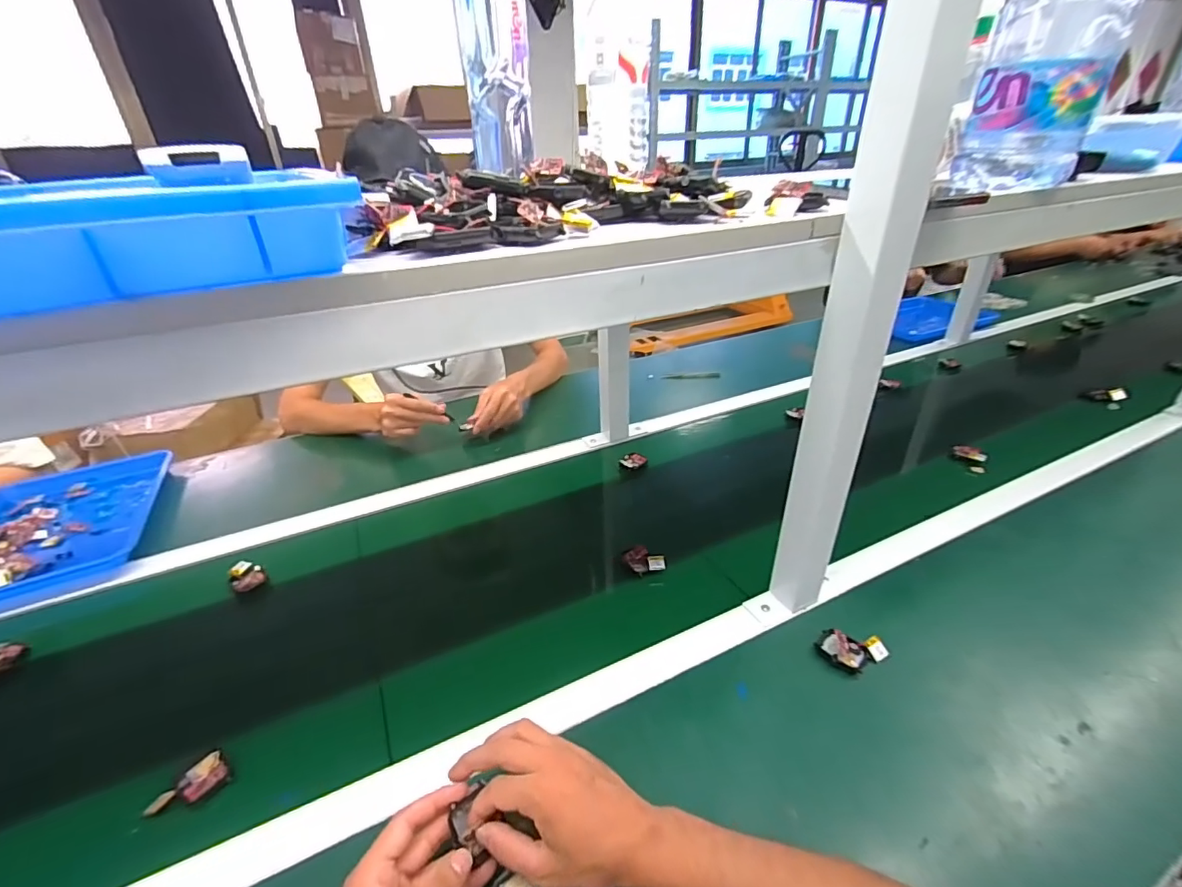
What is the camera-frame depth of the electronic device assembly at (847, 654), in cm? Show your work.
Opposite edges: (815, 643), (889, 656)
Real size across the view ≈ 7.9 cm
Size in pixels = √((889 − 815)² + (656 − 643)²) = 75 px
Focal length ≈ 510 px
Distance from the camera = focal length × real size / size in pixels = 510 × 7.9 / 75 = 53.7 cm
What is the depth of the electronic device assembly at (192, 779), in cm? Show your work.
Opposite edges: (143, 816), (227, 759)
Real size across the view ≈ 9.0 cm
Size in pixels = √((227 − 143)² + (816 − 759)²) = 102 px
Distance from the camera = focal length × real size / size in pixels = 510 × 9.0 / 102 = 45.0 cm
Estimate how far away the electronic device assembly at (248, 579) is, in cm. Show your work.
Opposite edges: (228, 577), (268, 577)
Real size across the view ≈ 5.3 cm
Size in pixels = 268 − 228 = 40 px
Distance from the camera = focal length × real size / size in pixels = 510 × 5.3 / 40 = 67.6 cm
